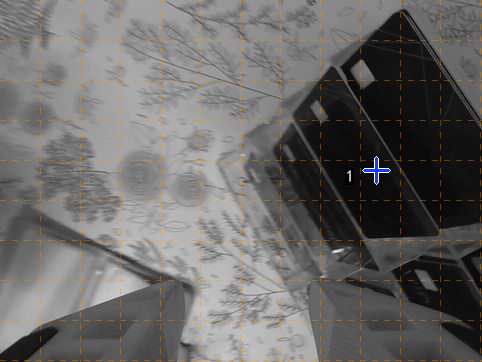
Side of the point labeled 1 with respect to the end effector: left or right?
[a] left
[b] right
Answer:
b
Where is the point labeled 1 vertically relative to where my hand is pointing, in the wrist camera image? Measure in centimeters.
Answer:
1.9 cm up.
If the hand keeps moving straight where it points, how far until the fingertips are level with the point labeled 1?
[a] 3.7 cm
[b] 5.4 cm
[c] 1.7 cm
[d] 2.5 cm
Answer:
b
